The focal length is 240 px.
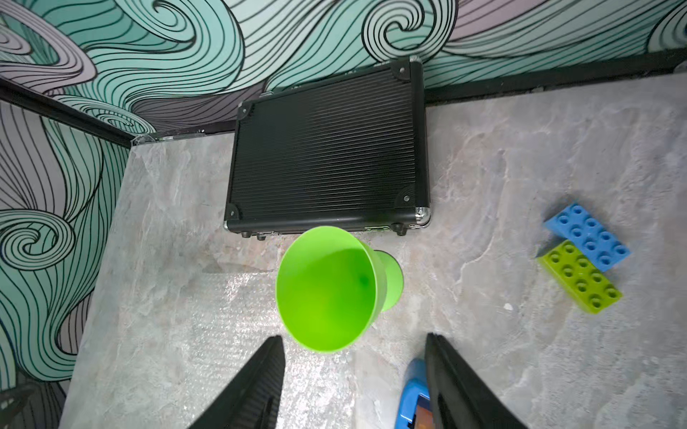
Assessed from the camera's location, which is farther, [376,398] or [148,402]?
[148,402]

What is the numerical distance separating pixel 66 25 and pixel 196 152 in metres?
0.23

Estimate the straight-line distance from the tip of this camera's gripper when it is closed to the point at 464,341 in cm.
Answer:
25.4

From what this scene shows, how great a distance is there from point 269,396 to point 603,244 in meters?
0.34

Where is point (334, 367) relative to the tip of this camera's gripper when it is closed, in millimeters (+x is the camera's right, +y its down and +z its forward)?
(-19, 145, 231)

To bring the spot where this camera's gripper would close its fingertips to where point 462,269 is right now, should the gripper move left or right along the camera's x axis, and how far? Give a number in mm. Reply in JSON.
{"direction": "right", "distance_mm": 144}

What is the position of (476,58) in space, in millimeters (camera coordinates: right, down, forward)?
(176, -197, 329)

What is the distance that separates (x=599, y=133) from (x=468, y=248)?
0.655 feet

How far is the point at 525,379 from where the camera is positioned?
0.26m

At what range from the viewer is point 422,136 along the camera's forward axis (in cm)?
30.1

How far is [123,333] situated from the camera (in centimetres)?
47.5

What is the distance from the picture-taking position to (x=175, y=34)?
1.116 ft

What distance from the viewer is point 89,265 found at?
22.25 inches

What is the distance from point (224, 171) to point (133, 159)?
0.31 meters

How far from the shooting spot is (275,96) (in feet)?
1.28

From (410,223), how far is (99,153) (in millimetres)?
734

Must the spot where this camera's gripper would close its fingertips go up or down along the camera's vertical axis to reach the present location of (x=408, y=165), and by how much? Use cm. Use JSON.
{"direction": "up", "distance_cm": 10.4}

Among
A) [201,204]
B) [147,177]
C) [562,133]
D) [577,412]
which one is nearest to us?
[577,412]

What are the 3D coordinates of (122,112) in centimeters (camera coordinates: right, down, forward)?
(-47.7, -19.8, 50.9)

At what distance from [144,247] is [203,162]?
0.21 meters

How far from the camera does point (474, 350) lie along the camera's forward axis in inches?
11.10

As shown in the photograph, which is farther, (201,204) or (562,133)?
(201,204)

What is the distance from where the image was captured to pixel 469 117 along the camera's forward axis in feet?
1.12

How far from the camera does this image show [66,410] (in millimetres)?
485

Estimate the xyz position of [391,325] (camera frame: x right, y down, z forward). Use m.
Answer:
(0.058, 0.138, 0.314)

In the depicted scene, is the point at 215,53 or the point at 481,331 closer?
the point at 481,331

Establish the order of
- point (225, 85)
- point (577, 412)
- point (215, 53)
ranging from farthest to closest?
point (225, 85)
point (215, 53)
point (577, 412)
